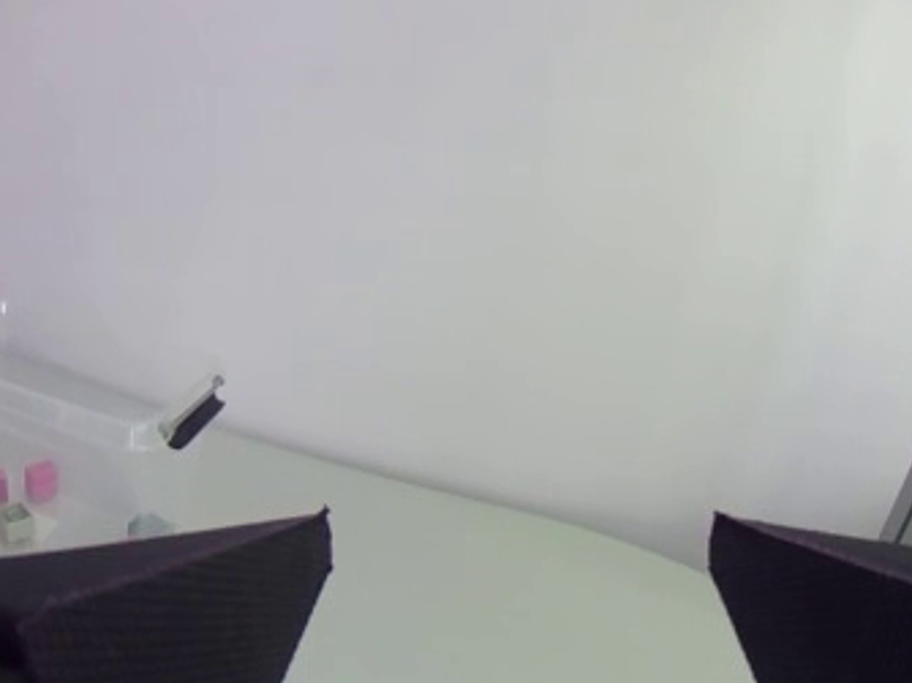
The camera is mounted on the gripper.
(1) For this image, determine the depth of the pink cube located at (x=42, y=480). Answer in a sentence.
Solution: Seen from the camera, the pink cube located at (x=42, y=480) lies at a depth of 33.5 cm.
